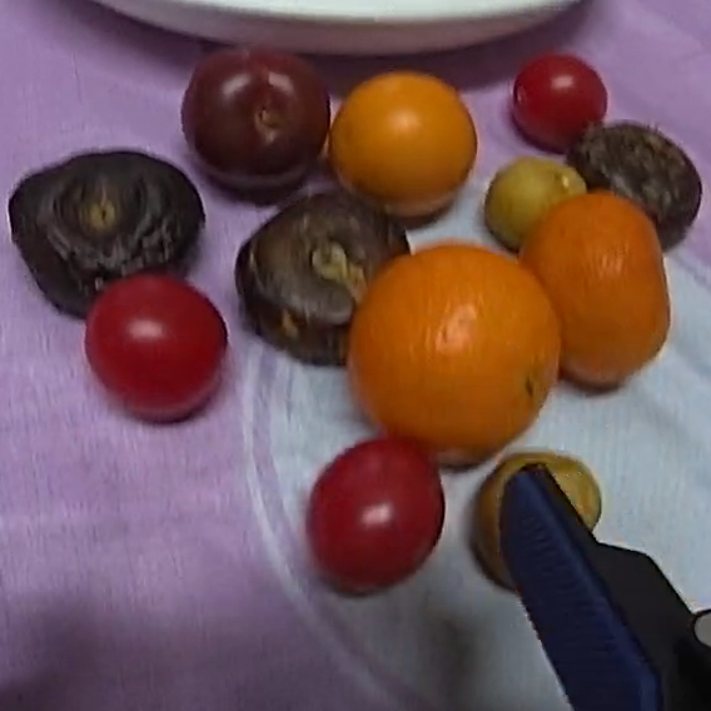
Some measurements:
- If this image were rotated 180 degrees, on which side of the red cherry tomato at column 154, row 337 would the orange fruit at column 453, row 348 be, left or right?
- Left.
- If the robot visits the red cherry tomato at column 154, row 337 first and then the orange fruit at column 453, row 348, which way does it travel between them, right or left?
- Right.
